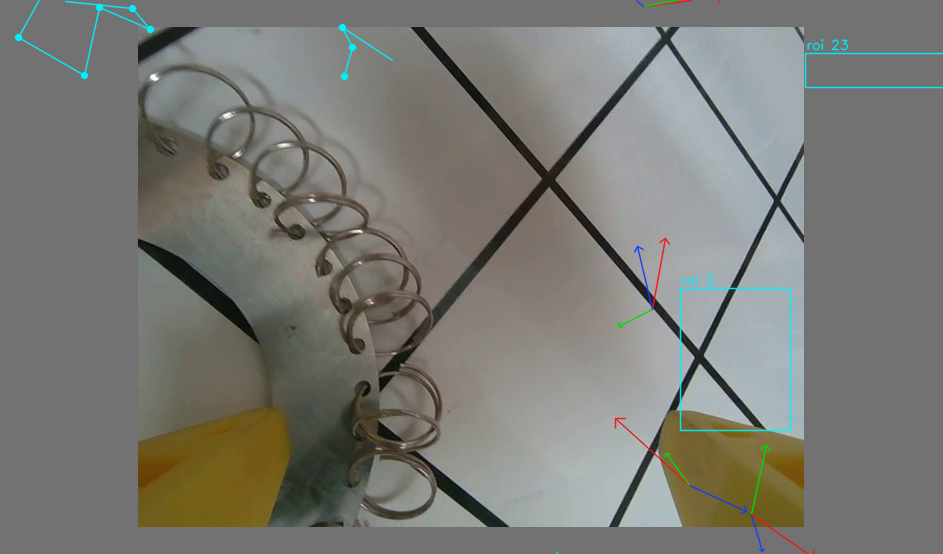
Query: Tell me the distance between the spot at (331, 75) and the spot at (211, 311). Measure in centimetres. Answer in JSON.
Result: {"answer_cm": 7.4}
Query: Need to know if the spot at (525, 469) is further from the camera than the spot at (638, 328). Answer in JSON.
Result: {"answer": false}
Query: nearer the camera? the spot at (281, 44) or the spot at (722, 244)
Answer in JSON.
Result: {"answer": "spot at (281, 44)"}
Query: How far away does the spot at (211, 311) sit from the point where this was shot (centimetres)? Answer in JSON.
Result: {"answer_cm": 10.1}
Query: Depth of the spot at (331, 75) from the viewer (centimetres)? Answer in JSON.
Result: {"answer_cm": 11.9}
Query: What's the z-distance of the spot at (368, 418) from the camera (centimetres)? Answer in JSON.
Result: {"answer_cm": 11.3}
